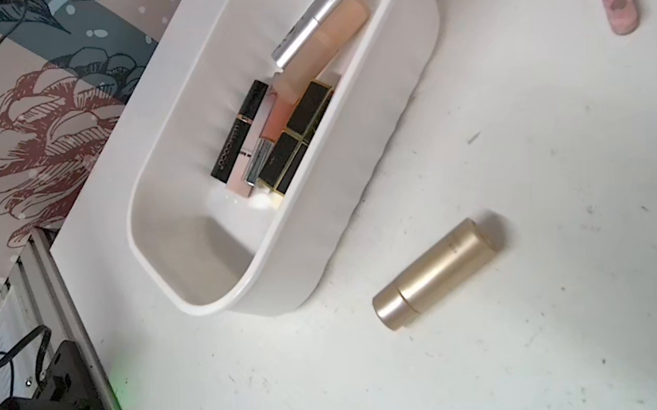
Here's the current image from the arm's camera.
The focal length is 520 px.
the surface at x=210, y=303 camera distance	27.6 centimeters
the surface at x=486, y=137 camera depth	28.3 centimeters
nearest pick (the surface at x=237, y=324, the surface at x=414, y=196)	the surface at x=414, y=196
distance from camera to the surface at x=304, y=124	33.9 centimeters
the surface at x=497, y=60 camera range	29.3 centimeters
lens-to-surface at x=449, y=156 distance	29.3 centimeters
distance between the surface at x=210, y=303 and the surface at x=414, y=196	12.5 centimeters
distance between the surface at x=304, y=124 and the surface at x=237, y=324	13.4 centimeters
